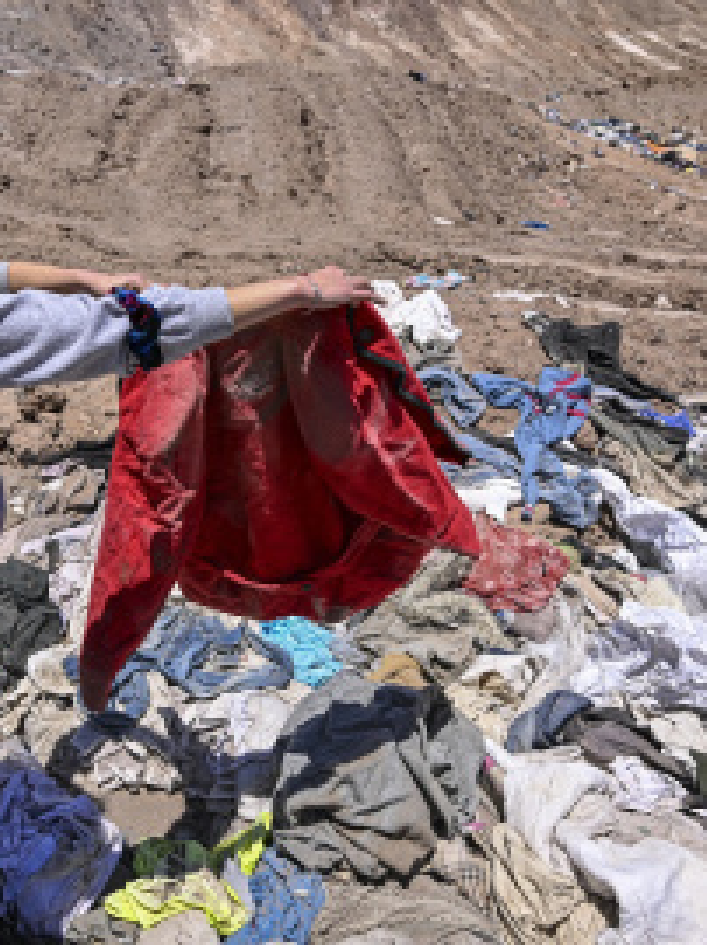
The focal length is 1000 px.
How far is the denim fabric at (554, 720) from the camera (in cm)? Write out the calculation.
Edges: (509, 751), (585, 696)
Real size ~ 30.6 cm
Size in the image = sqrt((585 - 509)**2 + (751 - 696)**2) = 94 px
Depth = focal length * real size / size in the image = 1000 * 30.6 / 94 = 325.5 cm
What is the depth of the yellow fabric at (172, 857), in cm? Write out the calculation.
Edges: (131, 858), (212, 856)
Real size ~ 22.6 cm
Size in the image = sqrt((212 - 131)**2 + (858 - 856)**2) = 81 px
Depth = focal length * real size / size in the image = 1000 * 22.6 / 81 = 279.0 cm
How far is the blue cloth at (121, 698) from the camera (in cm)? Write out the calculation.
Edges: (64, 669), (151, 669)
Real size ~ 29.7 cm
Size in the image = 151 - 64 = 87 px
Depth = focal length * real size / size in the image = 1000 * 29.7 / 87 = 341.4 cm
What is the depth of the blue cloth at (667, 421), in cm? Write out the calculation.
Edges: (640, 411), (694, 431)
Real size ~ 31.5 cm
Size in the image = sqrt((694 - 640)**2 + (431 - 411)**2) = 58 px
Depth = focal length * real size / size in the image = 1000 * 31.5 / 58 = 543.1 cm
